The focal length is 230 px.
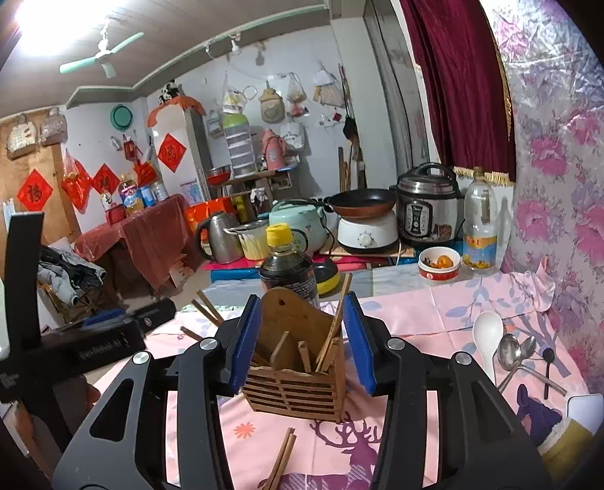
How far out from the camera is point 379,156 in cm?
196.1

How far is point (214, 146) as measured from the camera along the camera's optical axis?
7.608 feet

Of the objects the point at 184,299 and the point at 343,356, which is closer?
the point at 343,356

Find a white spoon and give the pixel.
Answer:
(487, 336)

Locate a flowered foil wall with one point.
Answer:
[559,189]

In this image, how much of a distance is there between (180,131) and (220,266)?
1.82 m

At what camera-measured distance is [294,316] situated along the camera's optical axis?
0.29 metres

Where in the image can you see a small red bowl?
(440, 264)

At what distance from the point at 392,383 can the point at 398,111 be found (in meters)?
2.24

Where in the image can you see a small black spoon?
[549,359]

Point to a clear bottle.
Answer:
(479, 226)

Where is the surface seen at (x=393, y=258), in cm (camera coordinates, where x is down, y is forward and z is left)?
(6.1, 76.9, -31.8)

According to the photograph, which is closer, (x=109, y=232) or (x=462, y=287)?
(x=462, y=287)

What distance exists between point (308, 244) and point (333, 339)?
60.3 centimetres

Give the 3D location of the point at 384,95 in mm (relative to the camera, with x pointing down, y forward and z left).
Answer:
(-1308, 1708, -742)

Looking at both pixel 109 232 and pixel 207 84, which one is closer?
pixel 109 232

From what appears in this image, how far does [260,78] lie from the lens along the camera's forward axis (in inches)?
76.96

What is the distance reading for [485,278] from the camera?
1.412 feet

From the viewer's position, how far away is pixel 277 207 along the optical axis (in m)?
0.90

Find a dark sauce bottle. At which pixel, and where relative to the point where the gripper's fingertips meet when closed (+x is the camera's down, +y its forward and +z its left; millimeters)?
(289, 268), offset (-2, 166, 18)

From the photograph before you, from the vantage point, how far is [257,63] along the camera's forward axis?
1.88 m

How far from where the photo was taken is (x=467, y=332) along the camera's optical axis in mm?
340

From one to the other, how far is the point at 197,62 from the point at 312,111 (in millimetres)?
1468
